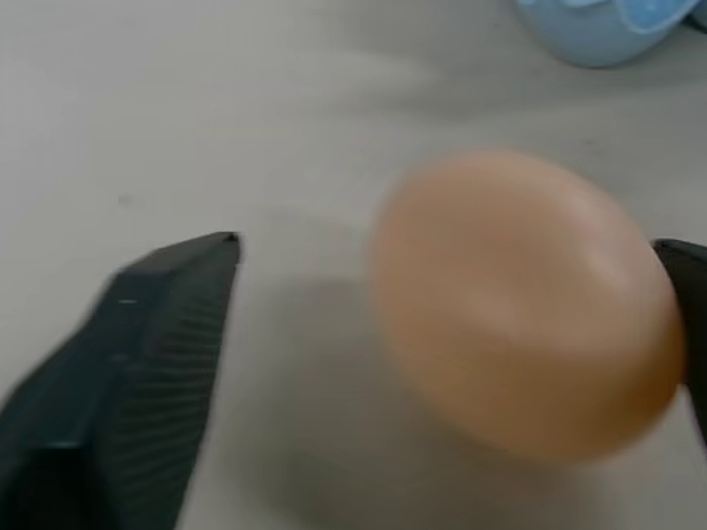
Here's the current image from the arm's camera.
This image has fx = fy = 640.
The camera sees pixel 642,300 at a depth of 8 cm.
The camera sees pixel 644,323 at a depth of 8 cm.
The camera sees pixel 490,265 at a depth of 8 cm.
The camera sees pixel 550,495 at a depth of 9 cm.
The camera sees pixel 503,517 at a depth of 9 cm.
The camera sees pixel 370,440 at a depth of 10 cm.
